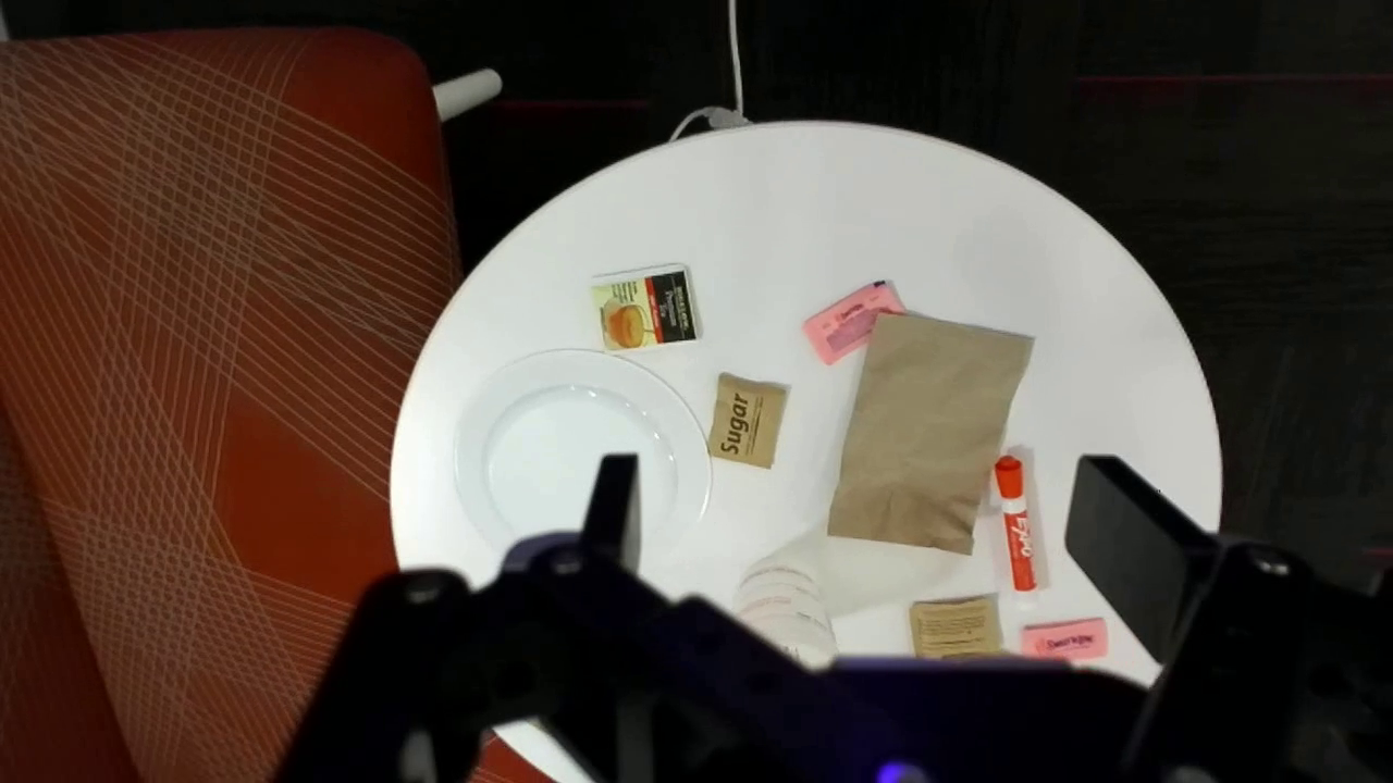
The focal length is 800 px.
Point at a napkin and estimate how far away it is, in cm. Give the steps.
Pixel: (945, 368)
Opposite edges: (901, 543), (955, 324)
Span in pixels = √((955 − 901)² + (543 − 324)²) = 226 px
Real span ≈ 15.8 cm
Distance from the camera = focal length × real span ÷ span in pixels = 800 × 15.8 ÷ 226 = 55.9 cm
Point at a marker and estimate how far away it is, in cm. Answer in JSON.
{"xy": [1008, 465], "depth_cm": 54.7}
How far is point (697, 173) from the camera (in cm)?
50.3
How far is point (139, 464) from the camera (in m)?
0.92
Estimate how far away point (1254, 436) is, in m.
1.34
